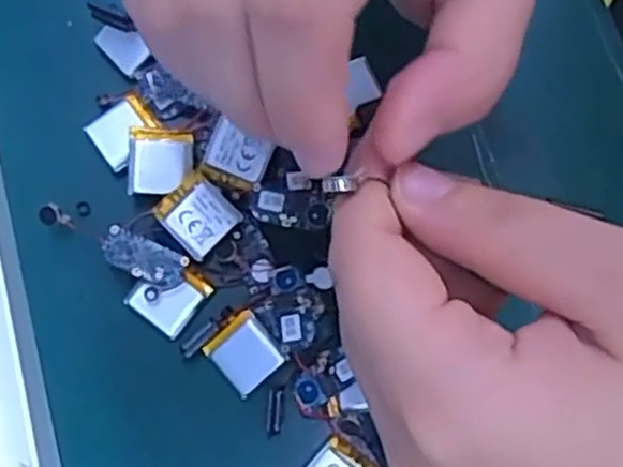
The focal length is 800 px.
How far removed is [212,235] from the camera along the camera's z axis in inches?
10.47

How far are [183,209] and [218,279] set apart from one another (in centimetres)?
2.6

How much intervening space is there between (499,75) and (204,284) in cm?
13.0

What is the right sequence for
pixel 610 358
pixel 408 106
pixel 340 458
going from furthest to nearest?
1. pixel 340 458
2. pixel 408 106
3. pixel 610 358

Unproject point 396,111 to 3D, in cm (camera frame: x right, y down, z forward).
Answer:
(1.8, -2.6, 17.2)

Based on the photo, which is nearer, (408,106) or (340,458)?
(408,106)

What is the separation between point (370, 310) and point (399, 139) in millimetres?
38

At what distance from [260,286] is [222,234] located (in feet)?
0.070

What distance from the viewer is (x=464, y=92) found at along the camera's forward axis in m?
0.173

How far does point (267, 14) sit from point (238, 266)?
13.2 cm

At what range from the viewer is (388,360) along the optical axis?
152 millimetres

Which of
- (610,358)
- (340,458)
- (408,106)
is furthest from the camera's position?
(340,458)

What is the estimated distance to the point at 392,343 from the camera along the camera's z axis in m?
0.152

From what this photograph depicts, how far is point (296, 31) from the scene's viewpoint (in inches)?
5.79

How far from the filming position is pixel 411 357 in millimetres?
149

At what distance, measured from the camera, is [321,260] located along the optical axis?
0.883 feet

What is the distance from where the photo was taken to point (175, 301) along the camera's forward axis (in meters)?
0.266

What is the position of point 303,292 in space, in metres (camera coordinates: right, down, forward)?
(-0.002, 0.019, 0.259)

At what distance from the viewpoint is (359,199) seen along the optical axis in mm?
174

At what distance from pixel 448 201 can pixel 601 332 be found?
41mm

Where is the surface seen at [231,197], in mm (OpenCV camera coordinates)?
(-27, -12, 273)

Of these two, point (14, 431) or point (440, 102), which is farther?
point (14, 431)
